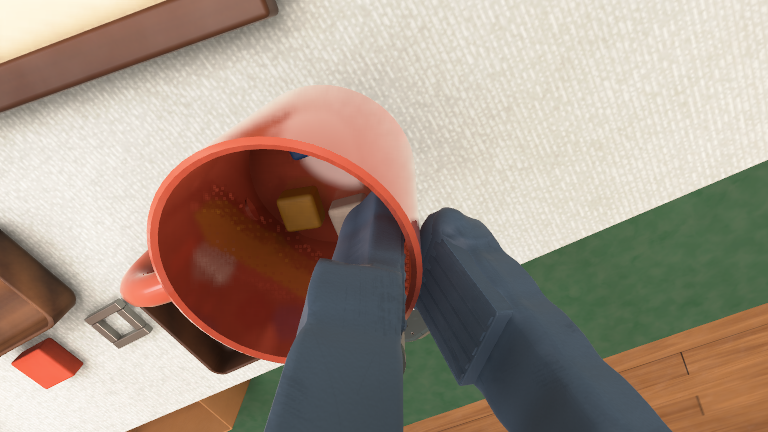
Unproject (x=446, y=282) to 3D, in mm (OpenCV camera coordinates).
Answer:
(18, 19, 118)

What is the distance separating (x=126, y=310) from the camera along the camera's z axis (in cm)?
30.8

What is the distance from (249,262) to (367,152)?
7.4 cm

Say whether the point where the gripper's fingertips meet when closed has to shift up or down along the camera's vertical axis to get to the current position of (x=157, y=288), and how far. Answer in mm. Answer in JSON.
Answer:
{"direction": "down", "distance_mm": 20}

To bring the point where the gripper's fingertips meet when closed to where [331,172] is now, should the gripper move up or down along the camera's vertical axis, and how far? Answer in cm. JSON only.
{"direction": "up", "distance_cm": 2.1}

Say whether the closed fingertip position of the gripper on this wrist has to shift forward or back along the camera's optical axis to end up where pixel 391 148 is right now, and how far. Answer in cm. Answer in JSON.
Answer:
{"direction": "back", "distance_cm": 2.2}

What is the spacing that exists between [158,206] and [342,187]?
8.0 centimetres

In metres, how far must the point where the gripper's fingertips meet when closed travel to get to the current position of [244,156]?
0.066

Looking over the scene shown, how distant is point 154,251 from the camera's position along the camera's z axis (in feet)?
0.373

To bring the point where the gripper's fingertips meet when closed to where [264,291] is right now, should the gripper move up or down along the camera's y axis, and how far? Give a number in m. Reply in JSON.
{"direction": "down", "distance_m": 0.025}

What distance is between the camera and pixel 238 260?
15.2 centimetres

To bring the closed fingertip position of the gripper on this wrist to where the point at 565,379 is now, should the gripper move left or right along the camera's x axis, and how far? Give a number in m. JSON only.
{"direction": "right", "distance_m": 0.034}

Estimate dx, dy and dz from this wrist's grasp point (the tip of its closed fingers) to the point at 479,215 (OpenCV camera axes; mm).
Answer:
(57, -3, 115)

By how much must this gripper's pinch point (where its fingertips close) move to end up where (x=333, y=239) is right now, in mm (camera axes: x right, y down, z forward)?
(-27, 8, 37)

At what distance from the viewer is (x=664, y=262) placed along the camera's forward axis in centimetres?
115.8

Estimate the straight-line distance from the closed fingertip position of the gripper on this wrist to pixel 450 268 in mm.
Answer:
39

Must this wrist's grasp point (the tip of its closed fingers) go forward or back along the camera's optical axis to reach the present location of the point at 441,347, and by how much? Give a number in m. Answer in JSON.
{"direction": "back", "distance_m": 0.032}

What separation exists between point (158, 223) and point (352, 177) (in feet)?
0.262

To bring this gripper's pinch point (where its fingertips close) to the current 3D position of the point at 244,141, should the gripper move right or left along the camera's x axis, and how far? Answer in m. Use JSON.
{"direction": "left", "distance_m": 0.036}

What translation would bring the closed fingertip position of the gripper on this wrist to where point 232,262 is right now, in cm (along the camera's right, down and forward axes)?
(-5.8, 1.4, -0.2)
